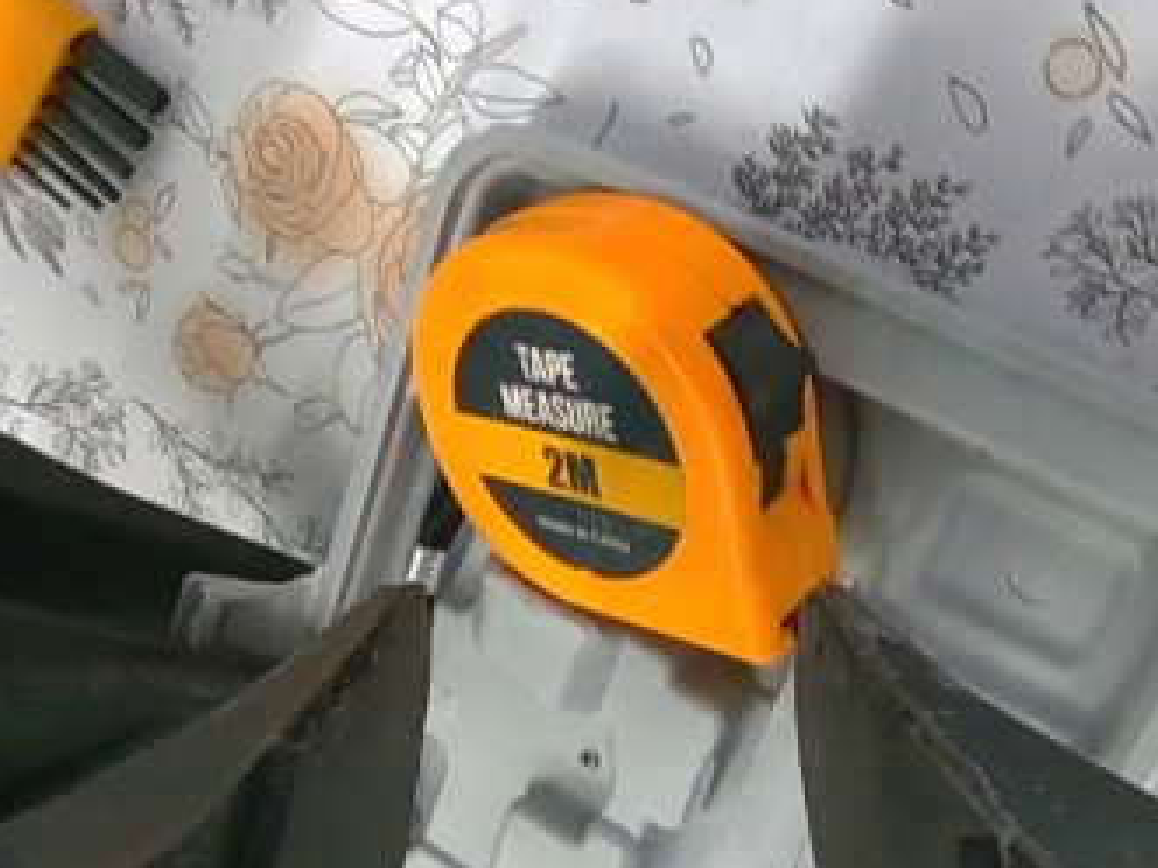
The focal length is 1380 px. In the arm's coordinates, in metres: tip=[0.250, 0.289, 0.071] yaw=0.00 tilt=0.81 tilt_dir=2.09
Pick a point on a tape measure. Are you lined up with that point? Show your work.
Tape measure: pixel (613, 376)
Going straight down, the gripper lands at: (712, 555)
Gap right in the image ≈ -0.012 m
Gap up in the image ≈ 0.023 m
Image right, in the arm's axes = (cos(yaw), sin(yaw)) = (cos(0.00), sin(0.00)) = (1.000, 0.000)
Image up, in the arm's axes = (-sin(yaw), cos(yaw)) = (0.000, 1.000)
Move = gap right · image right + gap up · image up = -0.012 · (1.000, 0.000) + 0.023 · (0.000, 1.000) = (-0.012, 0.023) m
New position = tip + move = (0.250, 0.289) + (-0.012, 0.023) = (0.238, 0.312) m
Distance to move = √((-0.012)² + 0.023²) = 0.026 m
Lined up (within 0.02 m)? 0.026 ≥ 0.02, so no
